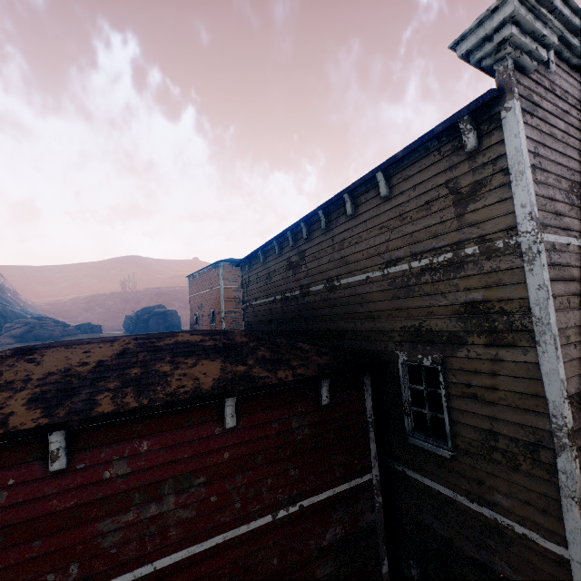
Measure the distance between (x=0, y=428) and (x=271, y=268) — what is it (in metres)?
8.73

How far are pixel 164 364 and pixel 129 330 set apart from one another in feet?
205

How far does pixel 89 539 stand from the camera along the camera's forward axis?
11.8ft

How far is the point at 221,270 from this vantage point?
2453 centimetres

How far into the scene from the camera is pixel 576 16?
16.0 feet

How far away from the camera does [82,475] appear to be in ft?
12.0

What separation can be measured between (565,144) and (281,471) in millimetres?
7168

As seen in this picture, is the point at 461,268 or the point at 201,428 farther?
the point at 461,268

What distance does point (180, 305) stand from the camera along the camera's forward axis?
253ft

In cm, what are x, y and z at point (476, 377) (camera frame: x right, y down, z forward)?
(291, 136, 455)

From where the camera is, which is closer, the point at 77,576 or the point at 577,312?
the point at 77,576

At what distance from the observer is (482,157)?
174 inches

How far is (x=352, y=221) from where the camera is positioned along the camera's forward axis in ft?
23.2

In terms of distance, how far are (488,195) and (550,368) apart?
2.52m

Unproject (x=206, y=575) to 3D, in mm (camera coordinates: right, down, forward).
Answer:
(-1203, 4076, 4160)

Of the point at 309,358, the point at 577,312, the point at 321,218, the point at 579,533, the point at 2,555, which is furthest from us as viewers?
the point at 321,218

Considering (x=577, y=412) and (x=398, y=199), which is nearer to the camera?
(x=577, y=412)

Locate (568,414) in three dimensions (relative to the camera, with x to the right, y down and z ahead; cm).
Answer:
(348, 155, 363)

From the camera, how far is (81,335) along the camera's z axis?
149 feet

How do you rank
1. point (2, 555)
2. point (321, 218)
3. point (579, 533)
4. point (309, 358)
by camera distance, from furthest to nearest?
point (321, 218) > point (309, 358) > point (579, 533) > point (2, 555)

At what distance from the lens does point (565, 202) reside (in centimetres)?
448

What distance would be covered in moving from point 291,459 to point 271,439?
54 centimetres

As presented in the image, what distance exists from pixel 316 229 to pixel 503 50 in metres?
5.17
